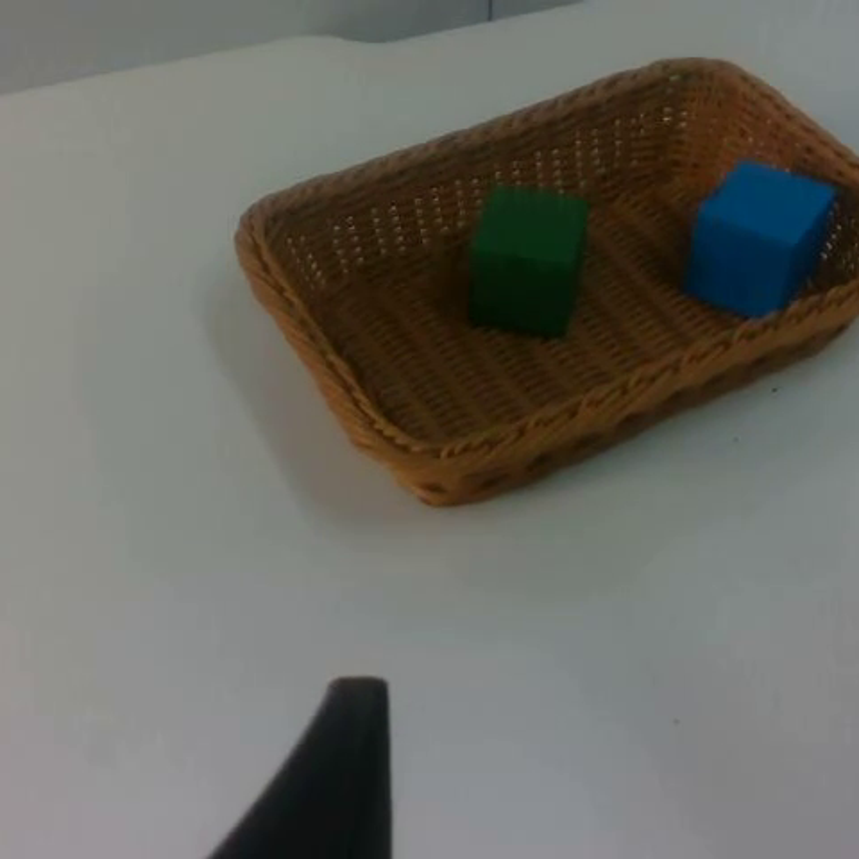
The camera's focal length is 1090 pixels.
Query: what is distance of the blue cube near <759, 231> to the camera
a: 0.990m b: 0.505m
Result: b: 0.505m
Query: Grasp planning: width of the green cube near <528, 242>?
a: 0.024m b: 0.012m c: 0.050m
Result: c: 0.050m
